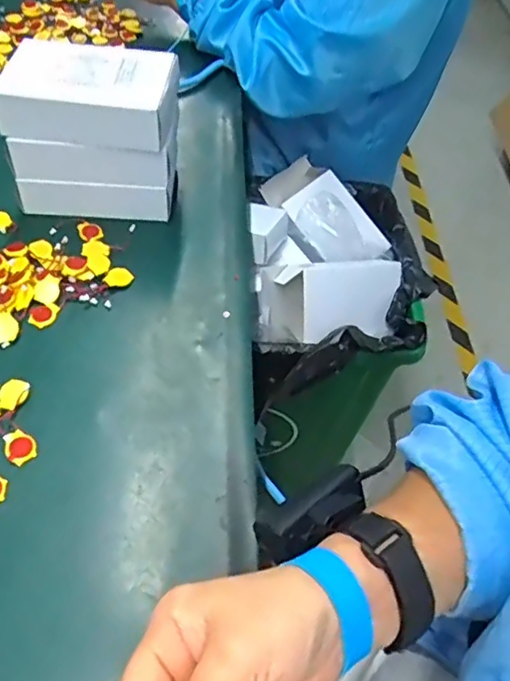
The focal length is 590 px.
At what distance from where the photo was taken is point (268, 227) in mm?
779

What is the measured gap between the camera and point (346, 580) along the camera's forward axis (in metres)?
0.29

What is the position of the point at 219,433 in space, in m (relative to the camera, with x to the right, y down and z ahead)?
(-0.026, 0.067, 0.433)

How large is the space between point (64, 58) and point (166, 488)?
37.7cm

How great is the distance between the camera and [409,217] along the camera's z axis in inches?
71.25

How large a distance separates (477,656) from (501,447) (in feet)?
0.35

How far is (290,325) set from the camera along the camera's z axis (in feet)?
2.27

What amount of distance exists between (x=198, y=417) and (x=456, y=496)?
0.630ft

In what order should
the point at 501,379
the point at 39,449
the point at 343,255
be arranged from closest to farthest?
the point at 501,379 < the point at 39,449 < the point at 343,255

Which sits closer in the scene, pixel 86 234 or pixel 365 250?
pixel 86 234

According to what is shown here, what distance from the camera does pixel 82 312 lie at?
1.588 ft

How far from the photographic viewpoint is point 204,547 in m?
0.38

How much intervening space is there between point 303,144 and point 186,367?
0.57m

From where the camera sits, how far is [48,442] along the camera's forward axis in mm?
413

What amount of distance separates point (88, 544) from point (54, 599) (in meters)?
0.04

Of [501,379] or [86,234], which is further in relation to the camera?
[86,234]

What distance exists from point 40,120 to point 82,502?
308mm

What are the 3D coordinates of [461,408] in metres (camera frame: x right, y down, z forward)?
(0.126, 0.041, 0.367)

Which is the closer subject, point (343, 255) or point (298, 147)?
point (343, 255)

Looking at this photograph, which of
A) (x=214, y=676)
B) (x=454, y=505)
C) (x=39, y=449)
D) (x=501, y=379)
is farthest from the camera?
(x=39, y=449)

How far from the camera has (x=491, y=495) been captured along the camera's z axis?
1.077 feet

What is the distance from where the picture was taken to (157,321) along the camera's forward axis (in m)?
0.49

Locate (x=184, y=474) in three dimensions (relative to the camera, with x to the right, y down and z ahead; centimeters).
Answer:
(-4.9, 9.3, 41.4)
